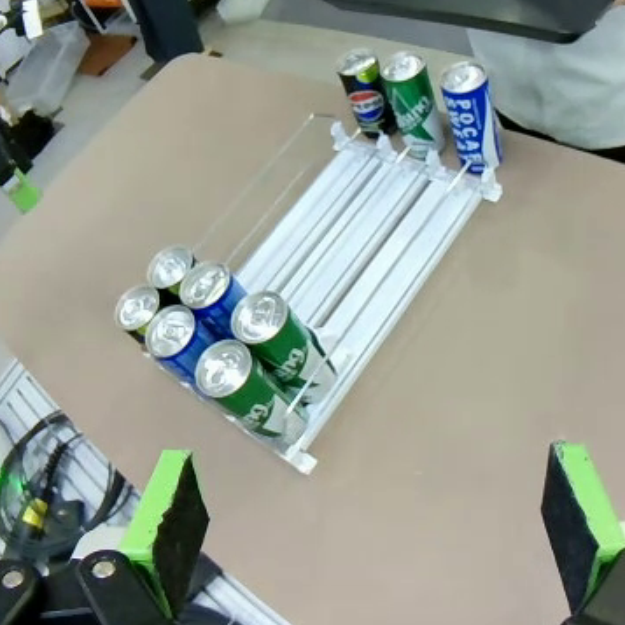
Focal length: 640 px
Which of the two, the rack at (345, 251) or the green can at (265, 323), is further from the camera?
The rack
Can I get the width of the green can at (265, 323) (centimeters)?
Approx. 4.8 centimeters
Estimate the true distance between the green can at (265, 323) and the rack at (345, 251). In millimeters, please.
Approx. 215 millimeters
